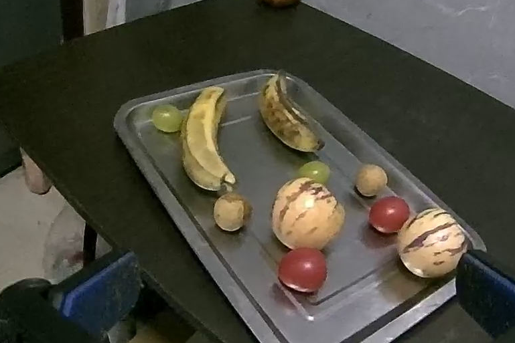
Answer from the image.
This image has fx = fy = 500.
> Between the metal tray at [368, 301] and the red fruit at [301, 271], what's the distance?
57 millimetres
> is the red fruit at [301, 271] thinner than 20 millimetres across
No
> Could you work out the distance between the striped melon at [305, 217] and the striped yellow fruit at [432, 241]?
93 millimetres
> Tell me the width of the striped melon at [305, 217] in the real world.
50 millimetres
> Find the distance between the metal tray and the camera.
338 millimetres
